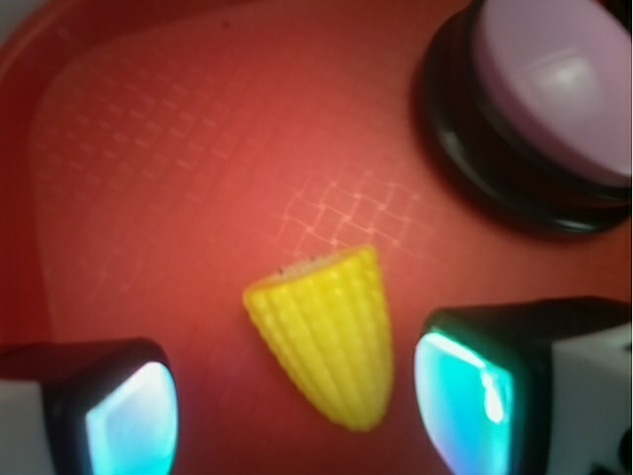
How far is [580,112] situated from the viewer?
0.083 metres

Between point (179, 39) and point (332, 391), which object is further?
point (179, 39)

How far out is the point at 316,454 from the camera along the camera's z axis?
9.4 cm

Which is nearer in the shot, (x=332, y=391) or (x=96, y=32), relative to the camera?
(x=332, y=391)

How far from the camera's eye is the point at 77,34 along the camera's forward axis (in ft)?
0.386

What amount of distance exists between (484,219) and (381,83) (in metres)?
0.062

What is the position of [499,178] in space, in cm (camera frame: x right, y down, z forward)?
(6.3, -2.0, 10.0)

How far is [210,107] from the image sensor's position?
0.116 metres

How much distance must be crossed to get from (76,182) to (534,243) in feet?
0.525

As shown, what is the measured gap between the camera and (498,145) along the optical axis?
0.094 m

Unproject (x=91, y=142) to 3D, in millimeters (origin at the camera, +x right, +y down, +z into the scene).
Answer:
(-75, -35, 112)

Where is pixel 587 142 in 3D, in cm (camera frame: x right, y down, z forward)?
(8.0, -2.8, 8.3)

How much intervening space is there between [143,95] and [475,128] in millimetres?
115

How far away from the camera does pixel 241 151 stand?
11.3 cm

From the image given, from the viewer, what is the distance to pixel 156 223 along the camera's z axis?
0.107m

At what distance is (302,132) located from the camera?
115 millimetres

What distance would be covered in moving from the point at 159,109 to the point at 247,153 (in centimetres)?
3.7

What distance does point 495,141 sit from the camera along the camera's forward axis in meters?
0.094

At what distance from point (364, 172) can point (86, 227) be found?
96mm

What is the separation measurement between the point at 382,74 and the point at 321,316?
9.5 cm
